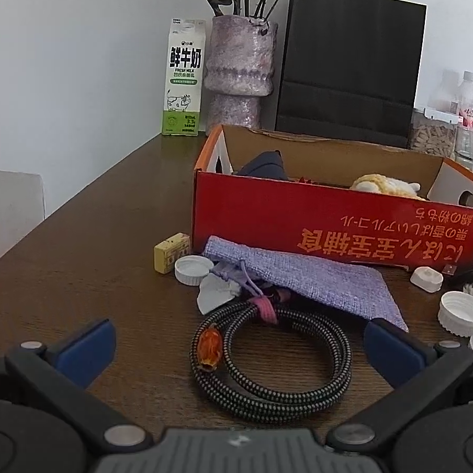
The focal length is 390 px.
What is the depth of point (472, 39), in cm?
68.6
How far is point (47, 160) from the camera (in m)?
0.894
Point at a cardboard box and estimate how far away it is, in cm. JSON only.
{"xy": [442, 232], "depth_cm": 30.4}
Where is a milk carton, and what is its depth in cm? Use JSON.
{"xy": [187, 41], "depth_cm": 67.7}
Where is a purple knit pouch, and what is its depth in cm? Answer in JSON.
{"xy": [355, 289], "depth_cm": 25.9}
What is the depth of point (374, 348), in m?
0.125
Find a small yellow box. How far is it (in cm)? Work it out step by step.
Position in the image: (172, 249)
Edges: (154, 267), (187, 234)
Size in pixels = √((187 − 154)² + (267 − 234)²) = 47 px
Physical size ≈ 3.6 cm
Depth = focal length × physical size / size in pixels = 390 × 3.6 / 47 = 29.9 cm
